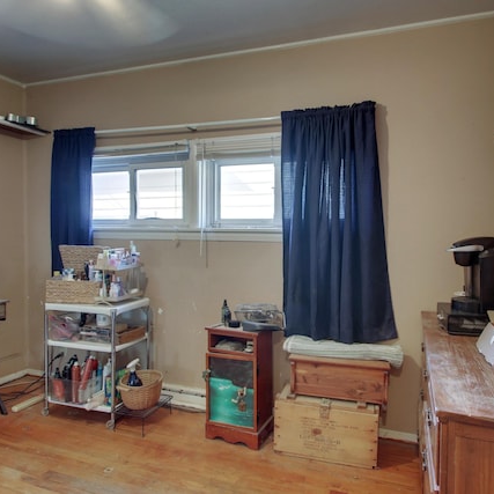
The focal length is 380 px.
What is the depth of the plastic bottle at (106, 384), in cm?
258.2
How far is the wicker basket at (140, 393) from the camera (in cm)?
247.5
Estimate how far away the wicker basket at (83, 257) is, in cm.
280.3
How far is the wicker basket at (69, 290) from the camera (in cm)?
262.9
